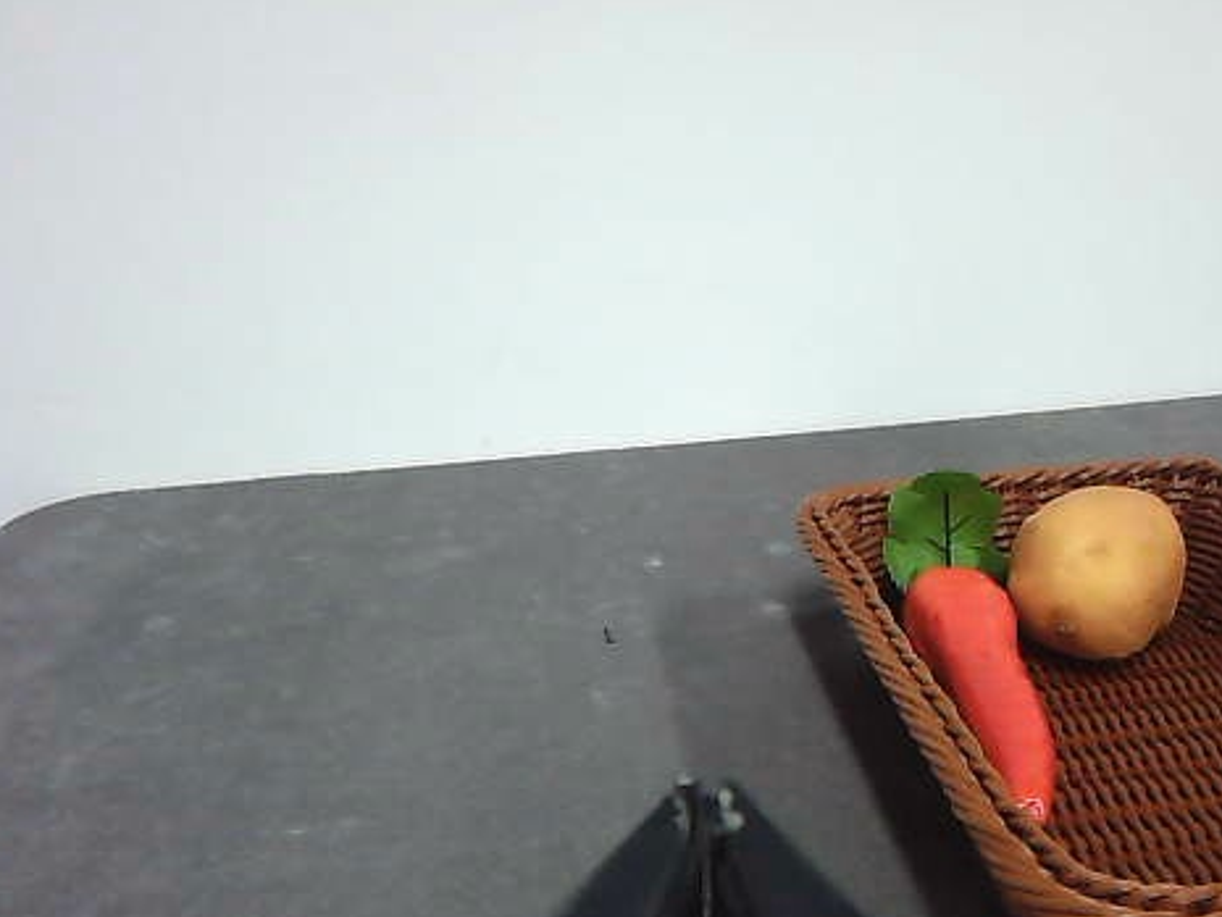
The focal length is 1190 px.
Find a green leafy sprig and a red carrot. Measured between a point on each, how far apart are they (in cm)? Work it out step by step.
Green leafy sprig: pixel (947, 516), depth ≈ 48.4 cm
Red carrot: pixel (981, 687), depth ≈ 39.3 cm
Difference in the image plane ≈ 6.2 cm
Depth difference = 48.4 − 39.3 = 9.1 cm
Straight-line distance = √(difference in the image plane² + depth difference²) = √(6.2² + 9.1²) = 11.0 cm
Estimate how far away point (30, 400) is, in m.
0.72
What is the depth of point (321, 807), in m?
0.42
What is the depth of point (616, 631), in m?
0.54
